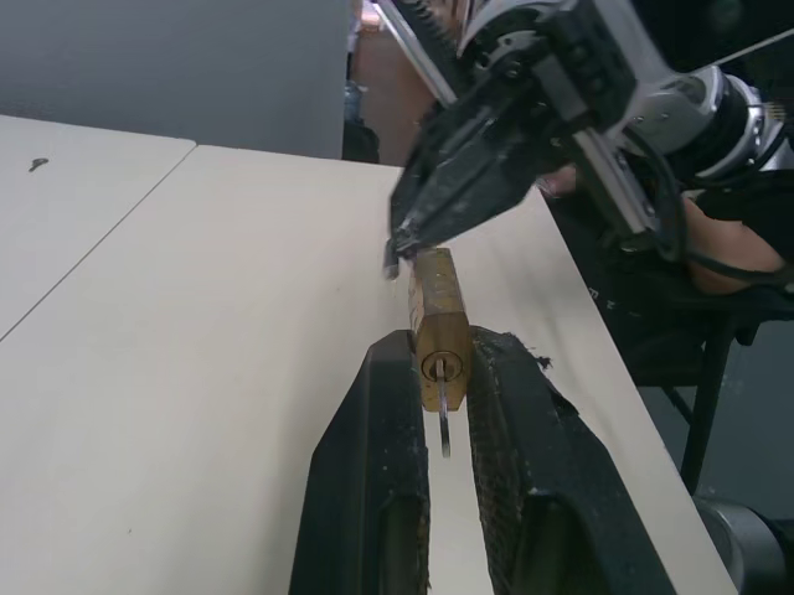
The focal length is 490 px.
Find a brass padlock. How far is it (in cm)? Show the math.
Location: (441, 324)
Endpoints: (414, 336), (470, 328)
Size in pixels = √((470 − 414)² + (336 − 328)²) = 57 px
True size ≈ 1.1 cm
Depth = focal length × true size / size in pixels = 490 × 1.1 / 57 = 9.5 cm
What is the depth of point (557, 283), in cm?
40.2
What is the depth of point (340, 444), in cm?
6.5
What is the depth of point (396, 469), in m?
0.061
